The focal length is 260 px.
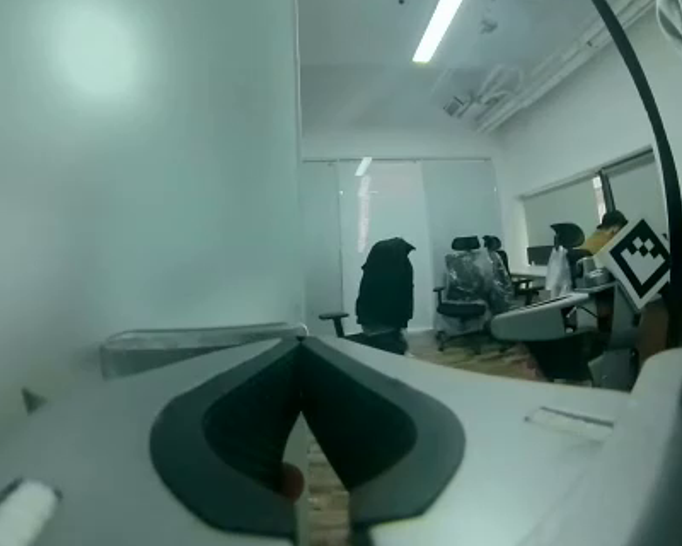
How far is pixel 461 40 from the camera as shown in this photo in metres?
2.135

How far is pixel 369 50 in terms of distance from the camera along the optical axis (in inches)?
93.65

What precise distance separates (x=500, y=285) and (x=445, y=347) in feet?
2.649

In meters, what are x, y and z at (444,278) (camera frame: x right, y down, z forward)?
(1.251, 0.100, 3.119)

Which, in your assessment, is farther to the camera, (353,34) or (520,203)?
(520,203)

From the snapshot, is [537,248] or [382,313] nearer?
[382,313]

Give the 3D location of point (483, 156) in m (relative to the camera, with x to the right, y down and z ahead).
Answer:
(2.063, -1.532, 3.187)

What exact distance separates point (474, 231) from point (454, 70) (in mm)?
2195

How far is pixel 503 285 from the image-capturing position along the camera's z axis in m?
2.387

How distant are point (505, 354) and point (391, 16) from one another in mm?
3561

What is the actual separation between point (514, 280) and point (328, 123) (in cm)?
289.8

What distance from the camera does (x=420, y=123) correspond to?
305.0 cm

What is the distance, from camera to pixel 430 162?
3.135 metres

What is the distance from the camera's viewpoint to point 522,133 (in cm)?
291.9

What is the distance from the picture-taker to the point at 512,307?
2370 millimetres

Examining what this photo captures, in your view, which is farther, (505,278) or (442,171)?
(442,171)

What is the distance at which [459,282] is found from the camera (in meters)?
2.861

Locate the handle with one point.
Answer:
(200,343)
